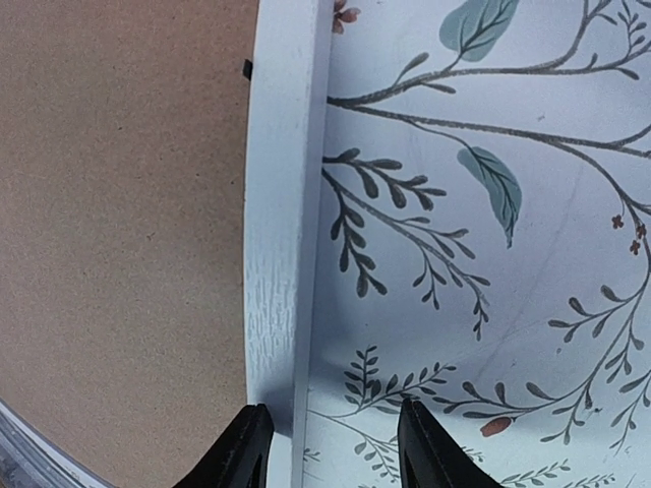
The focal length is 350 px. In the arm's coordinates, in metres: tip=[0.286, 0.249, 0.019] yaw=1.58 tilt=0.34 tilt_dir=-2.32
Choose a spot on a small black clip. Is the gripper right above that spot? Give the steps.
Small black clip: at (247, 70)
Going straight down, the gripper lands at: (341, 395)
Gap right in the picture ≈ -0.020 m
Gap up in the picture ≈ 0.098 m
Picture right, in the arm's axes = (cos(yaw), sin(yaw)) = (cos(1.58), sin(1.58)) = (-0.009, 1.000)
Picture up, in the arm's axes = (-sin(yaw), cos(yaw)) = (-1.000, -0.009)
Move = gap right × picture right + gap up × picture up = -0.020 × (-0.009, 1.000) + 0.098 × (-1.000, -0.009) = (-0.098, -0.021) m
New position = tip + move = (0.286, 0.249) + (-0.098, -0.021) = (0.188, 0.228) m
Distance to move = √((-0.098)² + (-0.021)²) = 0.100 m
Lined up (within 0.02 m)? 0.100 ≥ 0.02, so no
